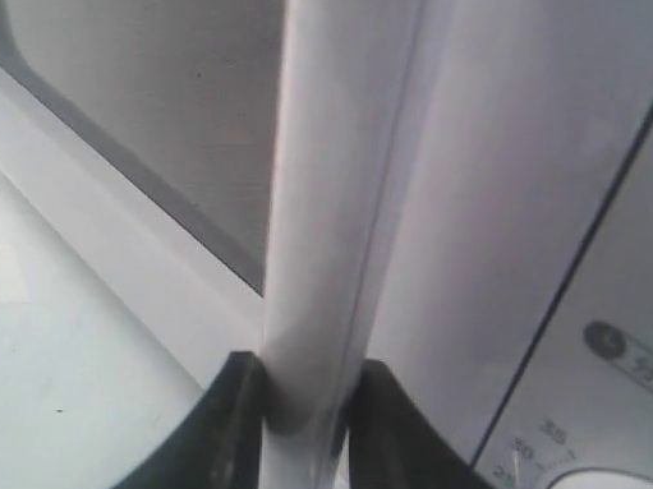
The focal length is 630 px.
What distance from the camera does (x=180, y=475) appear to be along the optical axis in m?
0.075

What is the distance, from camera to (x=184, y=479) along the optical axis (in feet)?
0.245

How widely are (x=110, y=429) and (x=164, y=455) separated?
168 millimetres

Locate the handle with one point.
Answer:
[327,185]

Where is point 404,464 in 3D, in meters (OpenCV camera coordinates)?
(0.010, 0.028, 0.082)

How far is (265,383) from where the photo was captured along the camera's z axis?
0.108 meters

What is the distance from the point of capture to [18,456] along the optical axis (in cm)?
22.0

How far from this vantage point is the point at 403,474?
0.263ft

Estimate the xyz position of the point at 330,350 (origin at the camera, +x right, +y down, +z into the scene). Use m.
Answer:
(0.001, 0.018, 0.107)

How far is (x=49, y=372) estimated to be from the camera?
248 mm

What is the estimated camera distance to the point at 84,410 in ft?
0.778

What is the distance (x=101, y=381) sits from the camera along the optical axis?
24.8cm
